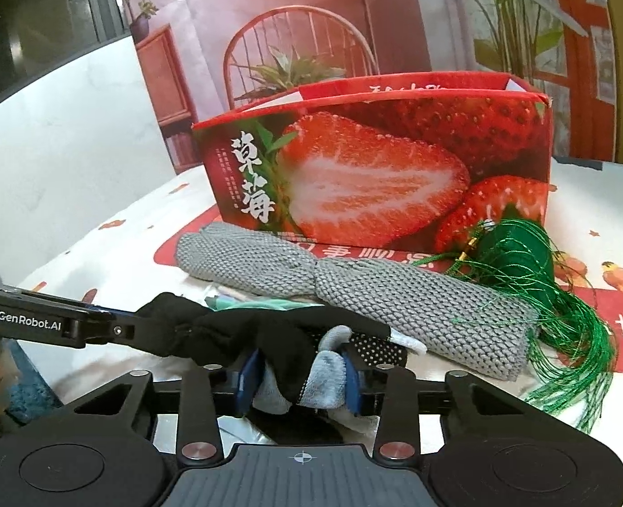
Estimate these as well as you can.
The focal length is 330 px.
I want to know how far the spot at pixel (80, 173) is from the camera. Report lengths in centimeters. It's roughly 106.5 cm from the lens.
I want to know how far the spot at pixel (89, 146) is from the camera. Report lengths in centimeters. It's roughly 105.3 cm from the lens.
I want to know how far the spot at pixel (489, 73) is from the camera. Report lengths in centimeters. It's roughly 33.8 cm from the lens.
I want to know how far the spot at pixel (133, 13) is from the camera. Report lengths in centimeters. It's roughly 77.2 cm from the lens.
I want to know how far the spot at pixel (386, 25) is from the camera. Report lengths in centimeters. It's roughly 56.4 cm from the lens.
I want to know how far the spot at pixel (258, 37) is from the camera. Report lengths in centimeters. It's roughly 69.6 cm from the lens.
